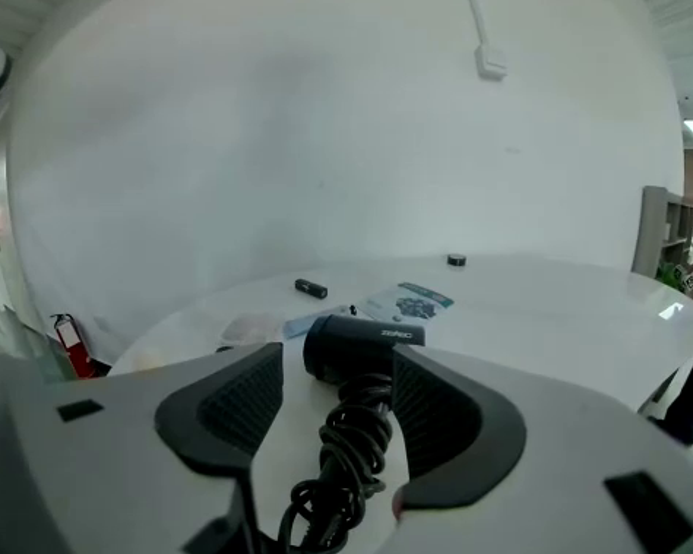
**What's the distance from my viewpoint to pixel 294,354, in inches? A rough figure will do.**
Close to 11 inches.

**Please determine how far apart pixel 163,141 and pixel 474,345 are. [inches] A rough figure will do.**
About 36 inches.

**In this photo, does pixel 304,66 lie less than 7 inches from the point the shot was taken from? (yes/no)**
No.

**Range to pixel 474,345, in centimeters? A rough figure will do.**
That's 29 centimeters.

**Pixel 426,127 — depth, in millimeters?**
It's roughly 487 millimeters from the lens.

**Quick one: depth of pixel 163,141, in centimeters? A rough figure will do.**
About 47 centimeters.

